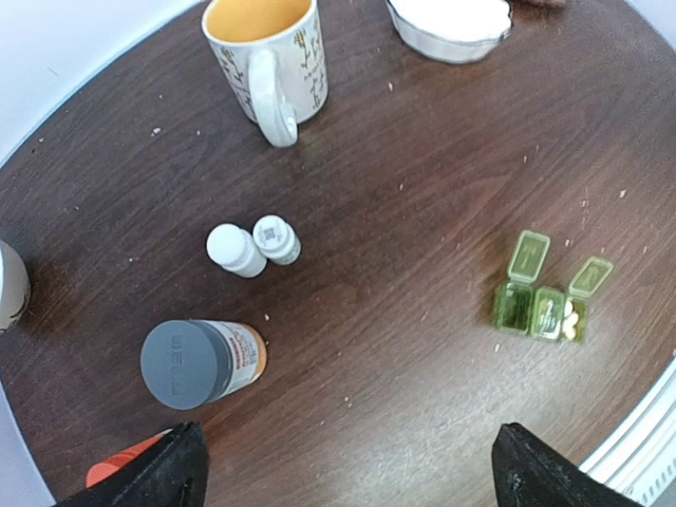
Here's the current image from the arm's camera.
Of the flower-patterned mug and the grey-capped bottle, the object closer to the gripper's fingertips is the grey-capped bottle.
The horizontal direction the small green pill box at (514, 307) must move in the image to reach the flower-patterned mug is left.
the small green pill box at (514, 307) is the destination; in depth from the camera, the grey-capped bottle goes farther
